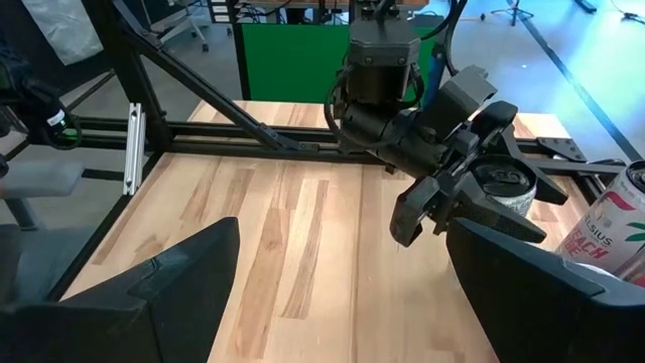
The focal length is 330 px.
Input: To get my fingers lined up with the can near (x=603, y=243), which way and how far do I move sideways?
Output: Best guess: 24.2 centimetres to the right.
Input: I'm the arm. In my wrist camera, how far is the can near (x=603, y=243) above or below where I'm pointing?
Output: 10.1 centimetres down.
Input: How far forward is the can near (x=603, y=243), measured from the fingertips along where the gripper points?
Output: I'd say 15.5 centimetres.
